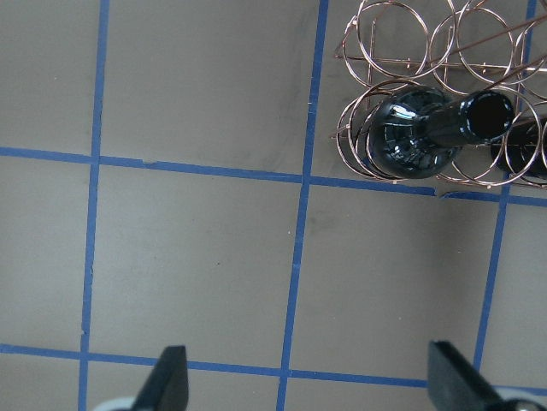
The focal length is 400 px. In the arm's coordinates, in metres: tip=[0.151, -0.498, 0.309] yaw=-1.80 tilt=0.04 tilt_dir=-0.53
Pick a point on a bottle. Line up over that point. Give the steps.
Bottle: pixel (420, 128)
Going straight down, the gripper lands at: (283, 240)
Gap right in the image ≈ 0.091 m
Gap up in the image ≈ 0.104 m
Image right, in the arm's axes = (cos(yaw), sin(yaw)) = (cos(-1.80), sin(-1.80)) = (-0.227, -0.974)
Image up, in the arm's axes = (-sin(yaw), cos(yaw)) = (0.974, -0.227)
Move = gap right × image right + gap up × image up = 0.091 × (-0.227, -0.974) + 0.104 × (0.974, -0.227) = (0.081, -0.112) m
Target = tip + move = (0.151, -0.498) + (0.081, -0.112) = (0.232, -0.610) m
Length of the move = √(0.081² + (-0.112)²) = 0.138 m
Already lined up (within 0.02 m)? 0.138 ≥ 0.02, so no
